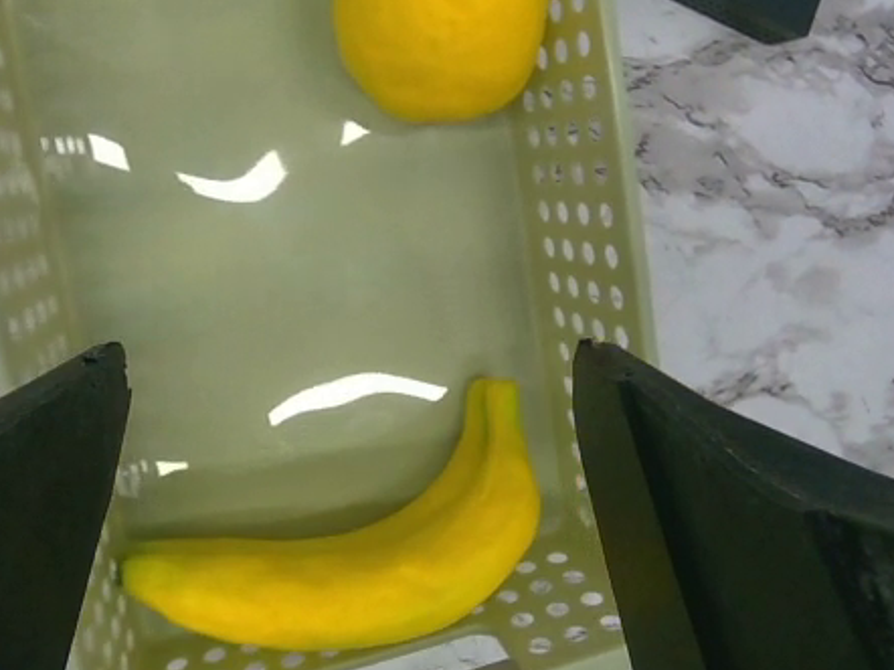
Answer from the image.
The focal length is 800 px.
Q1. OK, so which way does the pale yellow-green perforated basket at pixel x=183, y=189 need to be slid to line up with the gripper, left or right in this view?
Options: right | left
A1. right

Q2. Where the pale yellow-green perforated basket at pixel x=183, y=189 is the reference, is the food at pixel x=403, y=577 right or left of it in the photo?
Options: right | left
A2. right

Q3. Which vertical direction in the frame gets the food at pixel x=403, y=577 over to the pale yellow-green perforated basket at pixel x=183, y=189?
Options: down | up
A3. up

